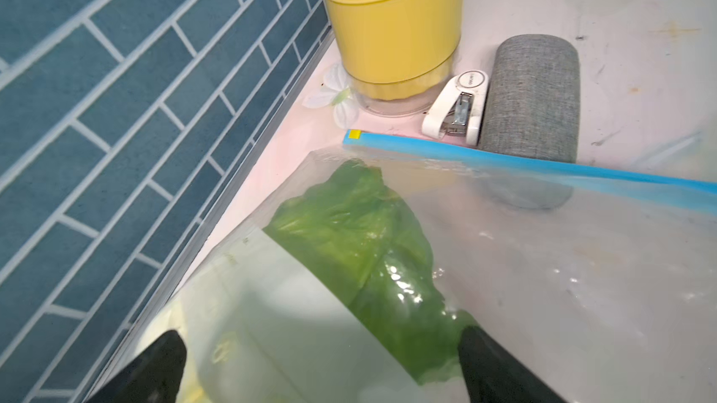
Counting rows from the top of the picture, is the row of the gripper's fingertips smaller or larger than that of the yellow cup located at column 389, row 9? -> Larger.
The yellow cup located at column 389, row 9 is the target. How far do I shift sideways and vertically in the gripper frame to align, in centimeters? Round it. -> Right by 5 centimeters, then up by 9 centimeters.
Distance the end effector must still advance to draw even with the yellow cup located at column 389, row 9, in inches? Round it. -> Roughly 6 inches.
